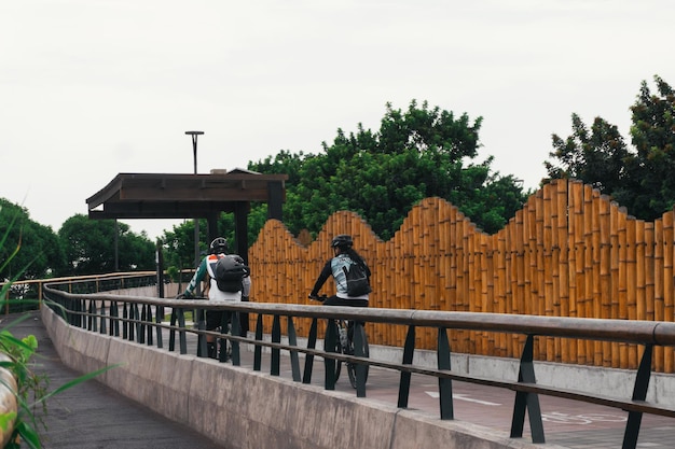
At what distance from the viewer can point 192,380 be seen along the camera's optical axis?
1420 cm

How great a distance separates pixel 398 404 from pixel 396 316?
583mm

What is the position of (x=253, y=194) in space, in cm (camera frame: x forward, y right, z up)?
(2791, -179, 65)

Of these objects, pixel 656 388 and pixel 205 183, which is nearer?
pixel 656 388

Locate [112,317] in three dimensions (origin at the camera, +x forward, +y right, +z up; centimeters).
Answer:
(2136, -369, -152)

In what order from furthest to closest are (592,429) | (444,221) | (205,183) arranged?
1. (205,183)
2. (444,221)
3. (592,429)

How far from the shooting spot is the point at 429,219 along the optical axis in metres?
18.2

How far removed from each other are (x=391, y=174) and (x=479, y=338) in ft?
119

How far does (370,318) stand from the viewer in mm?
8859

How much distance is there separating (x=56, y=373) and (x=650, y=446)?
1735cm

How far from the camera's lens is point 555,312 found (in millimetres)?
15055

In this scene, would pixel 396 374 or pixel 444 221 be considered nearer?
pixel 396 374

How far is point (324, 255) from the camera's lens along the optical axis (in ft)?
73.0

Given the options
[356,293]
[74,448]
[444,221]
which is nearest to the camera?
[74,448]

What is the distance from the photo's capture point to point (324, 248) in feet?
73.0

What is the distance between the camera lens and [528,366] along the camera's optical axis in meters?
6.39

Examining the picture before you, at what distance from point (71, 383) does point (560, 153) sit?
46847 mm

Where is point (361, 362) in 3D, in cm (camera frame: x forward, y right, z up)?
(897, 17, -95)

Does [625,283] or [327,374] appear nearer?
[327,374]

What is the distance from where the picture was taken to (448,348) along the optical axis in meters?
7.46

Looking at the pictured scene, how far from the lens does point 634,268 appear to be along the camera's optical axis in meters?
13.7

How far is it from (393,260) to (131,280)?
53.2 meters

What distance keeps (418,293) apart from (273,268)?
7.09m
